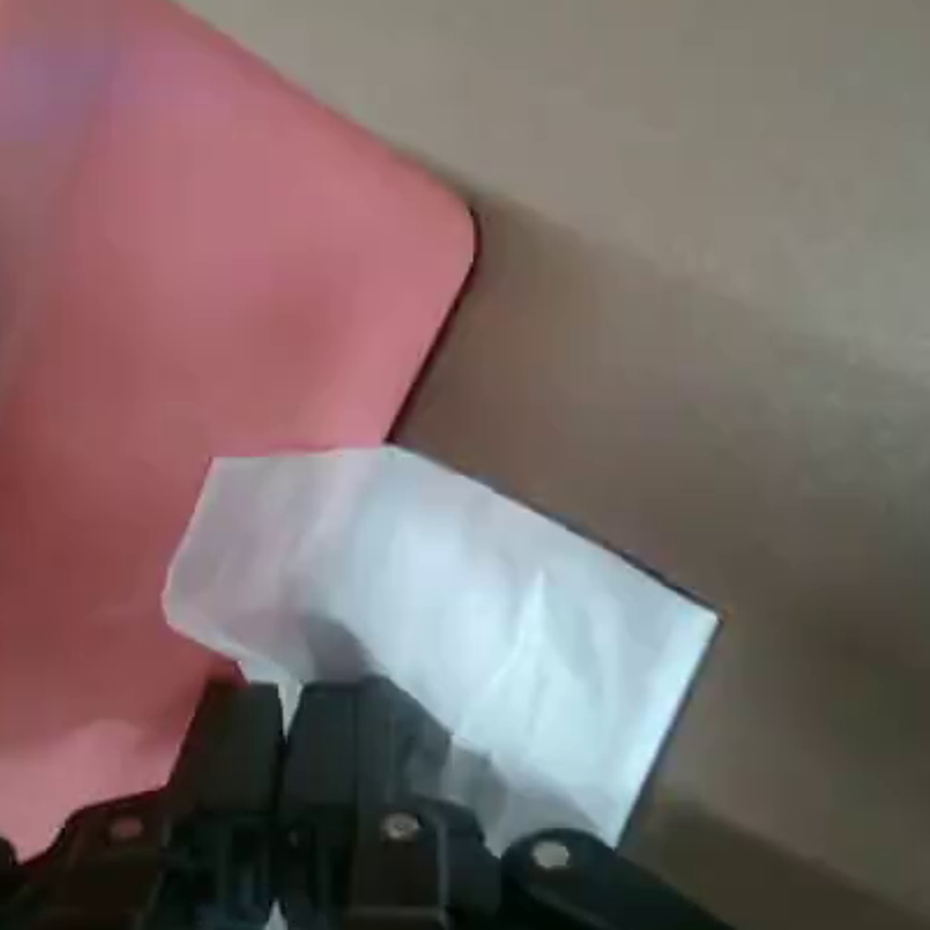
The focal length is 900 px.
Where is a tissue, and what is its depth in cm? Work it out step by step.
Position in the image: (465, 613)
Opposite edges: (194, 510), (655, 755)
Span in the image = sqrt((655 - 194)**2 + (755 - 510)**2) = 522 px
Physical span ~ 8.3 cm
Depth = focal length * physical span / span in the image = 900 * 8.3 / 522 = 14.3 cm
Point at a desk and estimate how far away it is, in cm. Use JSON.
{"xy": [805, 205], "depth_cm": 13.2}
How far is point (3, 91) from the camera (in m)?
0.085
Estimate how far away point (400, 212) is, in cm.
14.3
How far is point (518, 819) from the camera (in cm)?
15.3
